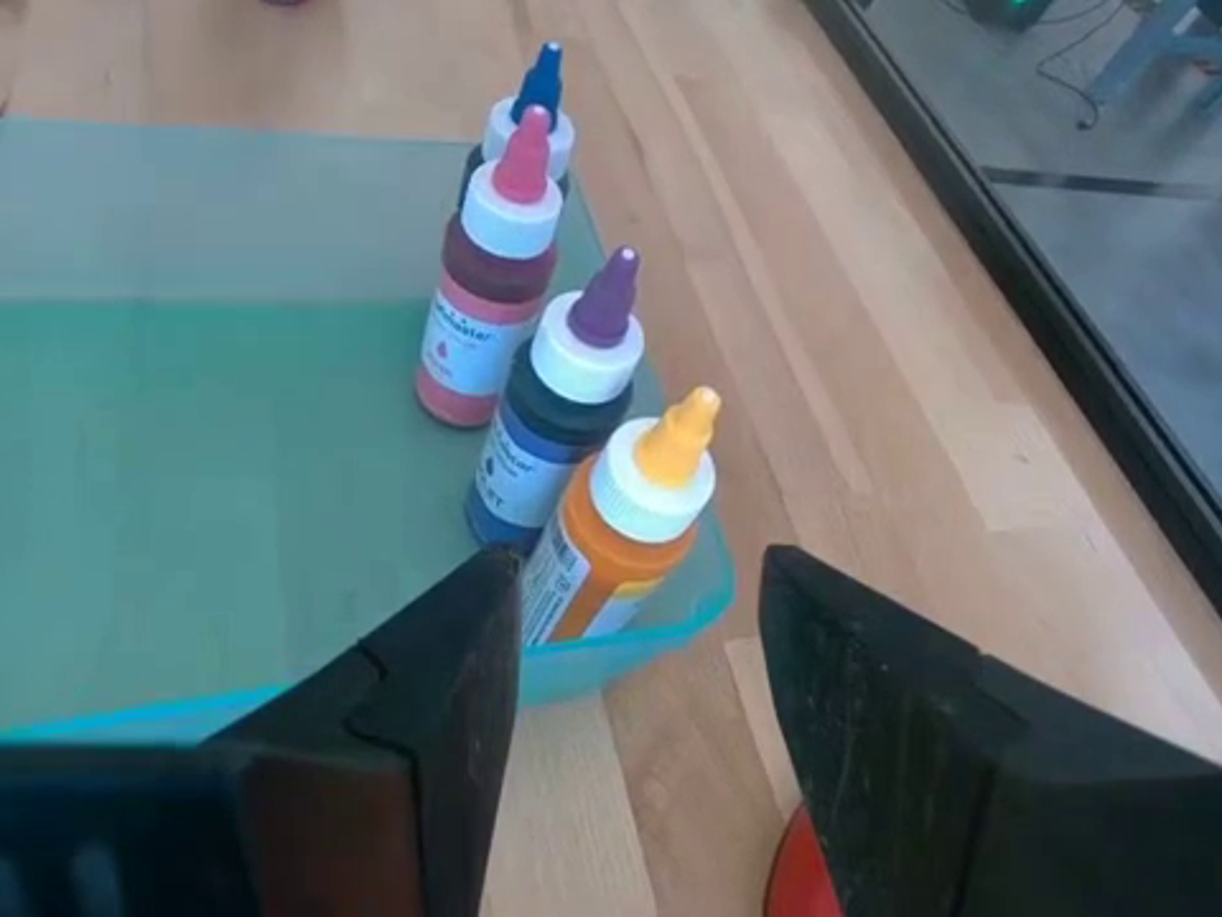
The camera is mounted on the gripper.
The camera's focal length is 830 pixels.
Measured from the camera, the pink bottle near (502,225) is nine inches away.
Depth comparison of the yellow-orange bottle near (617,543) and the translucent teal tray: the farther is the translucent teal tray.
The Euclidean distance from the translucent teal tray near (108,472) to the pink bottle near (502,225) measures six inches.
